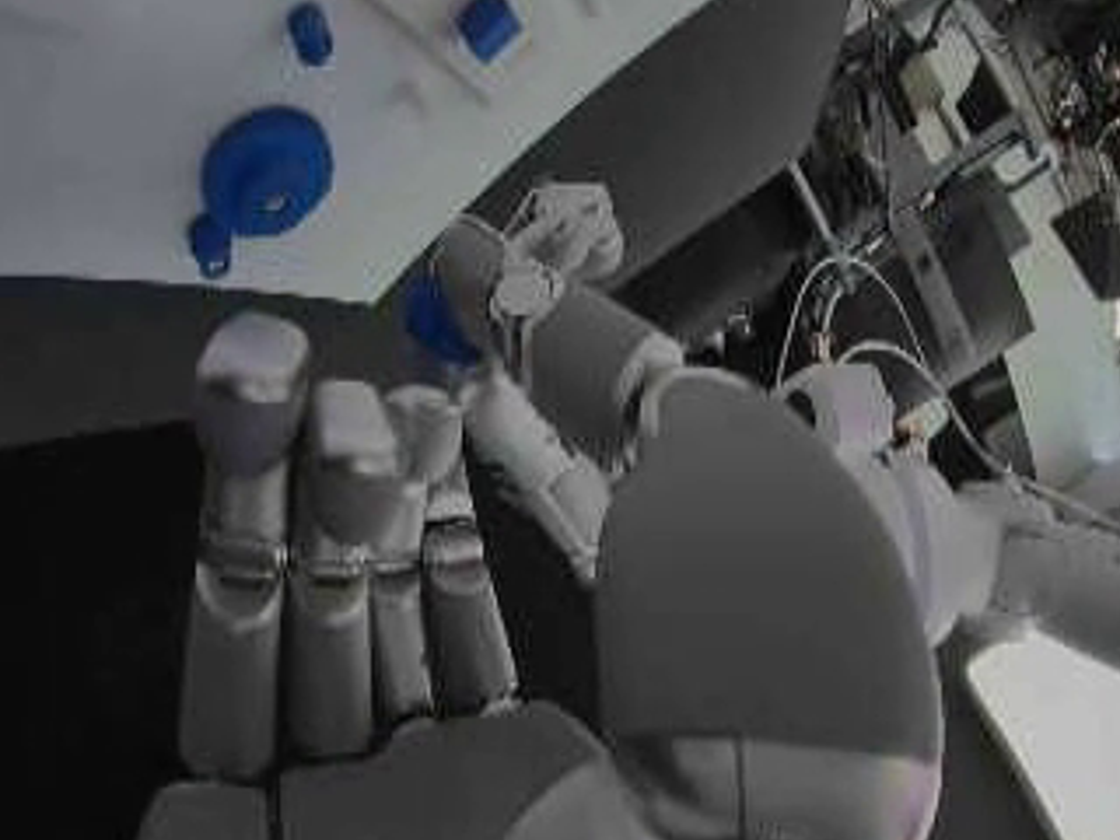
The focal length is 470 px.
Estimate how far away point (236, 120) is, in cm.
15.4
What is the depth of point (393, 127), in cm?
20.9
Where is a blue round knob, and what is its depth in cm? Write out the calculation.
Position in the image: (267, 173)
Edge pixels: (267, 110), (267, 236)
Size in the image = 236 − 110 = 126 px
Real size ≈ 4.7 cm
Depth = focal length × real size ÷ size in the image = 470 × 4.7 ÷ 126 = 17.5 cm
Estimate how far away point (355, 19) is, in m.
0.147
